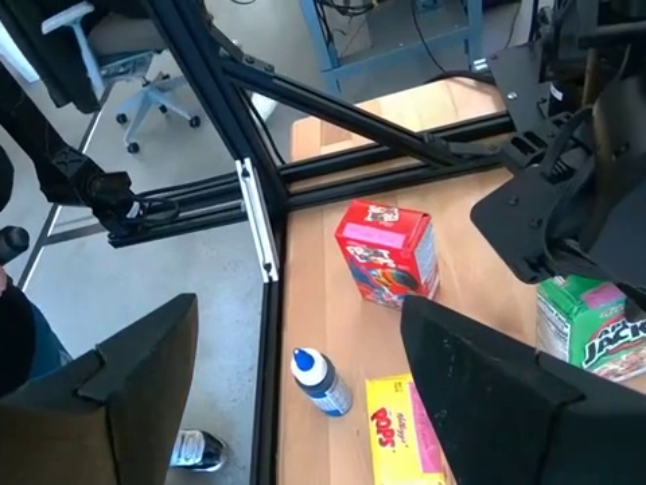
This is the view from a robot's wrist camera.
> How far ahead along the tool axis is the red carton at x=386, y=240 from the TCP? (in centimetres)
24.7
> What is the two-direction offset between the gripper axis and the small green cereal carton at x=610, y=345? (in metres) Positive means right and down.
+0.222, +0.113
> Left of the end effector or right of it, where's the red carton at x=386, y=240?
right
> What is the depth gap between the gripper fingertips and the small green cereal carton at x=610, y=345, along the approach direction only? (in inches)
6.0
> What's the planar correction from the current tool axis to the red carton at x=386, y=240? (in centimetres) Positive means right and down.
+9.3, +7.3
